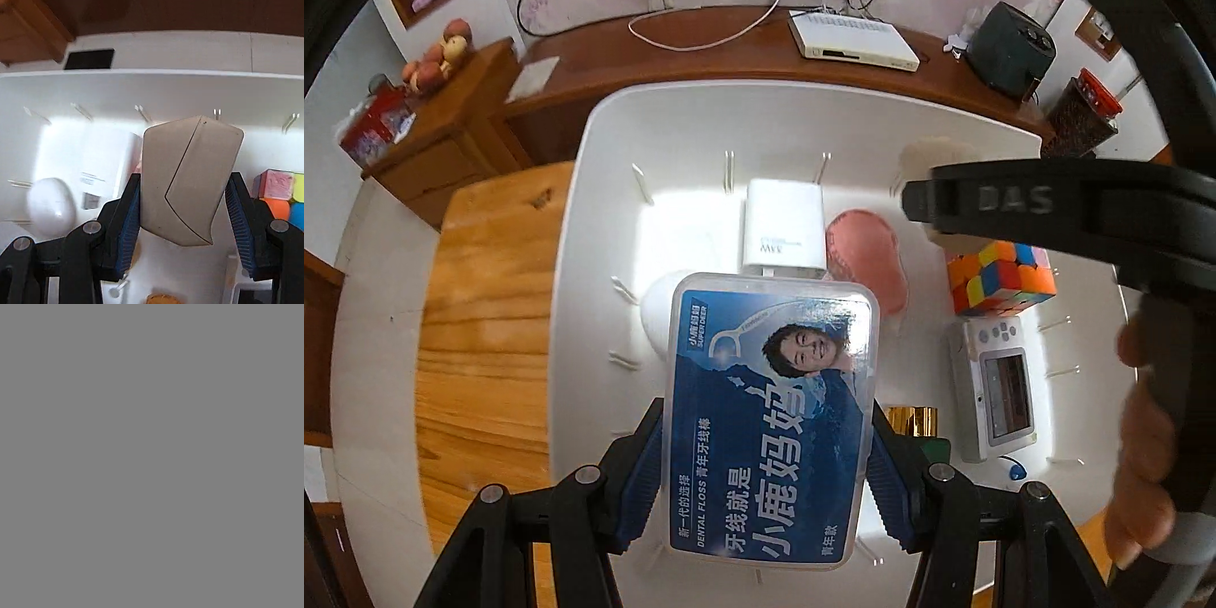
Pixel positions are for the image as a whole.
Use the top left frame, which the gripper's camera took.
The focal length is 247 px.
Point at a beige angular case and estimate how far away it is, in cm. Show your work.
Pixel: (188, 178)
Edge pixels: (163, 239), (199, 116)
Size in the image = √((199 − 163)² + (239 − 116)²) = 128 px
Actual size ≈ 5.9 cm
Depth = focal length × actual size / size in the image = 247 × 5.9 / 128 = 11.4 cm
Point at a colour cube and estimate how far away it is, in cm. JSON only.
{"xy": [302, 204], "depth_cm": 13.1}
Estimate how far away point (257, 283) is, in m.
0.14
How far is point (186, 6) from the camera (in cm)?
85.0
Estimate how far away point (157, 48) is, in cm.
100.6
